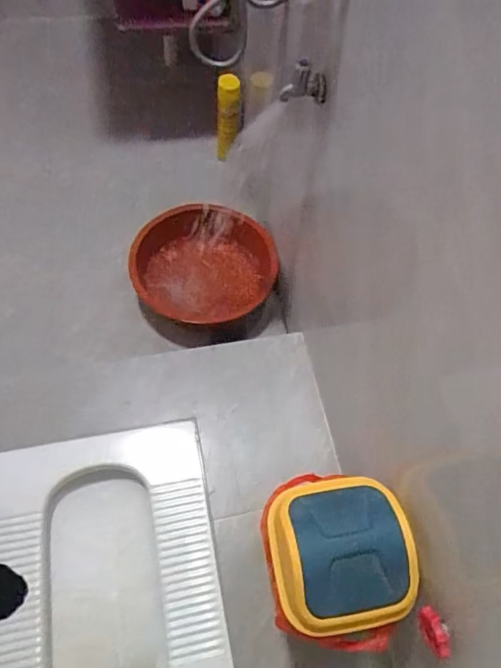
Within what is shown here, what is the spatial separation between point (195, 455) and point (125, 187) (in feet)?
3.508

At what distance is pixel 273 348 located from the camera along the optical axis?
119.0 cm

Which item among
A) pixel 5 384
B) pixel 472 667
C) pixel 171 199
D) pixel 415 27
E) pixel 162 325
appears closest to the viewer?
pixel 472 667

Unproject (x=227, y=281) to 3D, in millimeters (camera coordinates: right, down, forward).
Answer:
(-60, -139, 1334)

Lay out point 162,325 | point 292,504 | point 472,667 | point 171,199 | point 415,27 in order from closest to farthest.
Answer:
point 292,504, point 472,667, point 415,27, point 162,325, point 171,199

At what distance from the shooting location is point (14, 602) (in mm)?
917

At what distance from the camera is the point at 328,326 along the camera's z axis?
1.273m

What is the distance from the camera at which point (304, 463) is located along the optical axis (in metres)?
1.068

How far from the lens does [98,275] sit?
4.656ft

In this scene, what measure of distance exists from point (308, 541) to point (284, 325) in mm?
697

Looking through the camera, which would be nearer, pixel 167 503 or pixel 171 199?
pixel 167 503

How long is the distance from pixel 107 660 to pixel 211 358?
652 mm

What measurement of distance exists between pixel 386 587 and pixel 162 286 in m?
0.949

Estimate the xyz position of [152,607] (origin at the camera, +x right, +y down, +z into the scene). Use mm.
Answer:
(-200, 562, 1011)

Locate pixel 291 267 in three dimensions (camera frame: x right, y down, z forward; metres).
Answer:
(0.107, -0.171, 1.278)

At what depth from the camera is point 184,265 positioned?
1.372 metres

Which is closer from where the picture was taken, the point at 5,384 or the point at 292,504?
the point at 292,504

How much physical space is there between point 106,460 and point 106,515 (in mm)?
113

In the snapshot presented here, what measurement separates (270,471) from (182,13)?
49.85 inches

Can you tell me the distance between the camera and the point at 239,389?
3.781 feet

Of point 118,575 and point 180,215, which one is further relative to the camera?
point 180,215

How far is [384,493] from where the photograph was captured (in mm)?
742

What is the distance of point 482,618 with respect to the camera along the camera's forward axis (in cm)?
87.9
